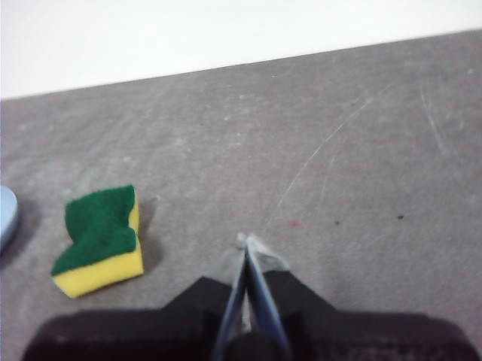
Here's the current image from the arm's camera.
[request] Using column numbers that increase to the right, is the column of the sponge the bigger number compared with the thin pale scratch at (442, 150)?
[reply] no
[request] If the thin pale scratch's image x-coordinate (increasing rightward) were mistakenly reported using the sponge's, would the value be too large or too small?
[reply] too small
